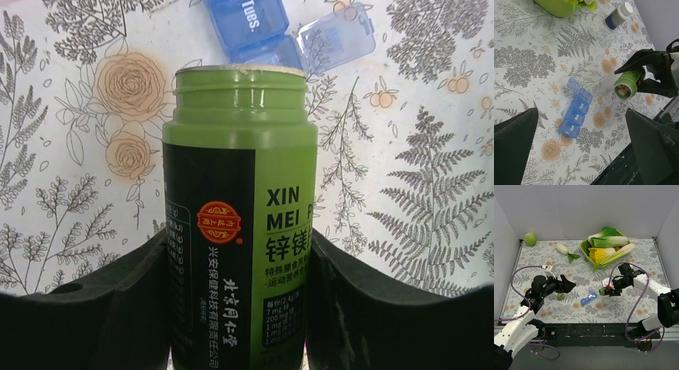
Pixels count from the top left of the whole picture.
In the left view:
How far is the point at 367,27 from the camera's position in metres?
0.180

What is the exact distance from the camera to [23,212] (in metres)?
0.187

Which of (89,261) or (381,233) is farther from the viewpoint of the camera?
(381,233)

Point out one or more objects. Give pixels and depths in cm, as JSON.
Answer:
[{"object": "bottle", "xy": [238, 232], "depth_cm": 8.6}]

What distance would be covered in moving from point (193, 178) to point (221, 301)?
3.5cm

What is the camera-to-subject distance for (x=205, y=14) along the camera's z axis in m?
0.195

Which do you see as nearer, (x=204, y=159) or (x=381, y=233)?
(x=204, y=159)

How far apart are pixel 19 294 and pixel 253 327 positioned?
0.229 feet

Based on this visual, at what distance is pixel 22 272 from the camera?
0.623ft

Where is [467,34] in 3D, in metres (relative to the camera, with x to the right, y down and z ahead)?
(0.154, -0.104, 0.226)

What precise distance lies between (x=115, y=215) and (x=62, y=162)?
0.141 feet

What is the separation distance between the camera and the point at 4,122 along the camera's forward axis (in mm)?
181

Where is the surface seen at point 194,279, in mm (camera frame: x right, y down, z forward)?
(-13, 24, 82)

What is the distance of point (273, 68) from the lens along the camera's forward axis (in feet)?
0.276

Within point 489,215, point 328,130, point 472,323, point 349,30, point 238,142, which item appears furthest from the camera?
point 489,215

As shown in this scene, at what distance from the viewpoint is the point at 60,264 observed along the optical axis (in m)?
0.194

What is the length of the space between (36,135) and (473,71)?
0.949ft

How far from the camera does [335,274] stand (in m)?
0.084
